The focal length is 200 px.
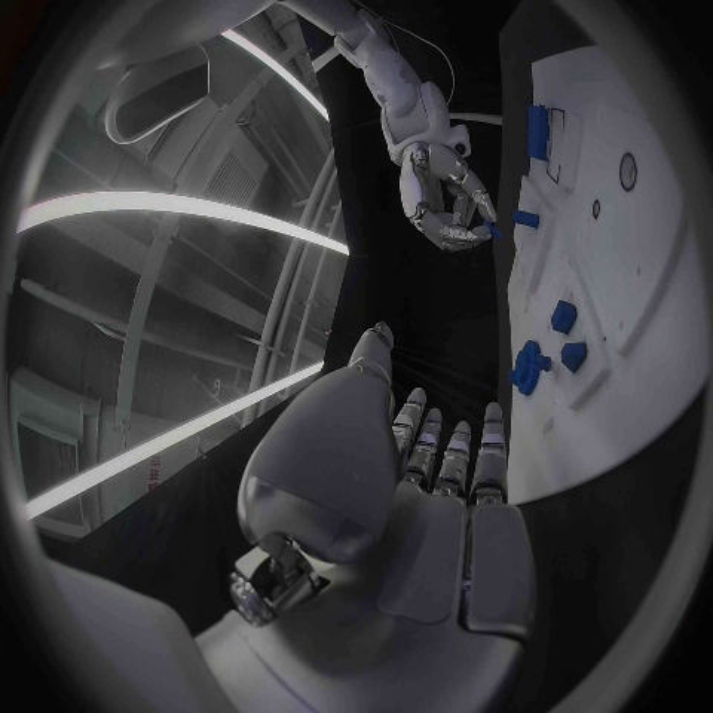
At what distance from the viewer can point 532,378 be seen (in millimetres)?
165

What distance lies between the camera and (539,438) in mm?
137

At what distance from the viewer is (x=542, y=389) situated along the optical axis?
0.488 feet

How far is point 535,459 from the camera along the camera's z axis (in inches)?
5.36

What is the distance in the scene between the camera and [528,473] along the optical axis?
0.143 meters

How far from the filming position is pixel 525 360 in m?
0.178

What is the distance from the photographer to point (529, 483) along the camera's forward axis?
13.5 centimetres
